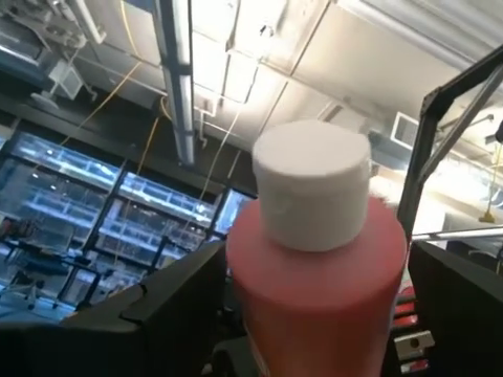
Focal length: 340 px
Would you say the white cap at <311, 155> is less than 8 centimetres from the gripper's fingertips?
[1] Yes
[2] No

[1] Yes

